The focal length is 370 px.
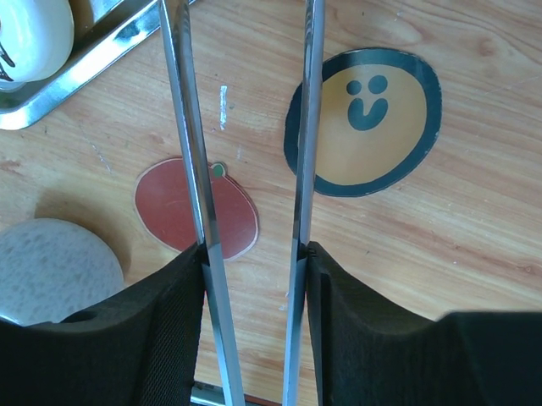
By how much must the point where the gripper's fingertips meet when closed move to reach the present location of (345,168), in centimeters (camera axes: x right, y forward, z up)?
(5.0, 6.9, 3.9)

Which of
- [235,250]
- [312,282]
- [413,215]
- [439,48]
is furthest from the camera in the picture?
[235,250]

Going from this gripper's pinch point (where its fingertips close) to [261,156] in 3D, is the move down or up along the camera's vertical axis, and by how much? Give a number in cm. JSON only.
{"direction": "up", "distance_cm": 4.7}

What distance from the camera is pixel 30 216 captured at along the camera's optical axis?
26.9 cm

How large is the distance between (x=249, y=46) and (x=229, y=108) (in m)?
0.04

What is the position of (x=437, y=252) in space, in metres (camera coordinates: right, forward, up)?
(0.114, 0.248, -0.034)

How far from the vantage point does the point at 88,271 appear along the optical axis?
23.2 centimetres

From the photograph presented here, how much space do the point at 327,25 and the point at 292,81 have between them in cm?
3.2

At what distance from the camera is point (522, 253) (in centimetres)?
24.1

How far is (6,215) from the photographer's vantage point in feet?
0.89

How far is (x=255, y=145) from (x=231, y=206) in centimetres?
4.8

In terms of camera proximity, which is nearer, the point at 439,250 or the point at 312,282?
the point at 312,282

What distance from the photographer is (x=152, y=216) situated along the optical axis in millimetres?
256

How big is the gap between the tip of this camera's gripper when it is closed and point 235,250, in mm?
120

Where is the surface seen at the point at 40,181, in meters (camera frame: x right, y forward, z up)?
(-0.159, 0.249, 0.015)

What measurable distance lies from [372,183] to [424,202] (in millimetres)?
36

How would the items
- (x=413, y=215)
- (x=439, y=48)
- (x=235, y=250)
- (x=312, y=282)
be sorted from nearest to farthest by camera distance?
(x=312, y=282), (x=439, y=48), (x=413, y=215), (x=235, y=250)

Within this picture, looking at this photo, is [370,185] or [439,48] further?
[370,185]

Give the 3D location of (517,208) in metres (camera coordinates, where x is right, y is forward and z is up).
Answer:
(0.152, 0.222, -0.003)

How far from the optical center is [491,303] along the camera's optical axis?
0.887 feet

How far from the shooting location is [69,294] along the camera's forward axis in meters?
0.22

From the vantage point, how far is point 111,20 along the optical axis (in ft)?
0.60

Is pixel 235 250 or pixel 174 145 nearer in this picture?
pixel 174 145

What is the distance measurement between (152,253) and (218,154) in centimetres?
10.6

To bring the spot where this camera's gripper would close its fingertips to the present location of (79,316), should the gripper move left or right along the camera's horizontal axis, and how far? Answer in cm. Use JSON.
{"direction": "left", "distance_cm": 3.4}

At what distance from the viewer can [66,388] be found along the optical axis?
0.151 ft

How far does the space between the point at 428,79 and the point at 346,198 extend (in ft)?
0.27
